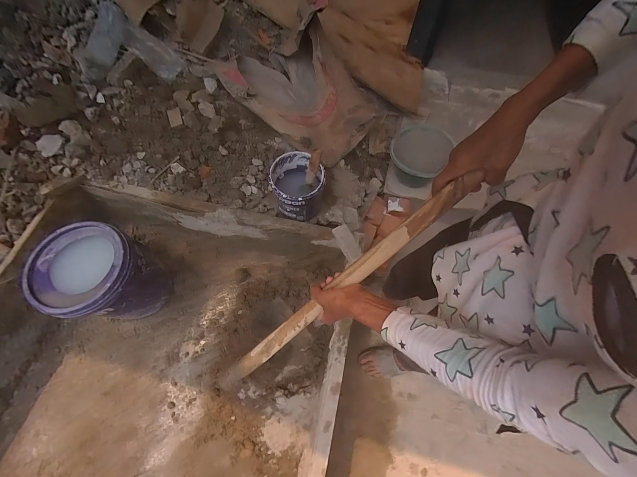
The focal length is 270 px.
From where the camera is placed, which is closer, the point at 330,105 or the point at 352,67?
the point at 330,105

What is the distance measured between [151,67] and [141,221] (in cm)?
65.4

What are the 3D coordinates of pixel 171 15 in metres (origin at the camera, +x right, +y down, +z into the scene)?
(-0.543, -0.826, 1.002)

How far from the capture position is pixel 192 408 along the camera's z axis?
101.2cm

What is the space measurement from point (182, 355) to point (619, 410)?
1.222 m

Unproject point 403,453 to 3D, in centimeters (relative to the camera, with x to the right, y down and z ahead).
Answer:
(30.5, 76.6, 96.7)

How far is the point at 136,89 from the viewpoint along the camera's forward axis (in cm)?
104.1

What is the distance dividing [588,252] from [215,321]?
1183mm

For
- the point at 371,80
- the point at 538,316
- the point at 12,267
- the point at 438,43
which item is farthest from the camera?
the point at 438,43

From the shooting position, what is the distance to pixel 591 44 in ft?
1.056

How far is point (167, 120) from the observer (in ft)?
3.513

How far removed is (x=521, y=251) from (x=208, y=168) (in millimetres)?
1044

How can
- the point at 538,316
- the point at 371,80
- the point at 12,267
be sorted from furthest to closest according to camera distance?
1. the point at 371,80
2. the point at 12,267
3. the point at 538,316

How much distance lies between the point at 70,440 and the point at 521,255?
4.739 ft

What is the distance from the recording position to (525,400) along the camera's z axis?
247 mm

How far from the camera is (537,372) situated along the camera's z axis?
0.779ft

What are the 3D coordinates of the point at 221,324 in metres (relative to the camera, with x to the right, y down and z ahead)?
(-0.408, 0.362, 1.137)

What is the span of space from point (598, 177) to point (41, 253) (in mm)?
1290

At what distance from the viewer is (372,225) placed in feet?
3.949

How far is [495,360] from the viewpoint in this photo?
1.005 feet

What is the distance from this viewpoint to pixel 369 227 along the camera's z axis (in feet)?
3.936

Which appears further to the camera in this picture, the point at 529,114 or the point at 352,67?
the point at 352,67

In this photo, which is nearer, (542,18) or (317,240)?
(317,240)
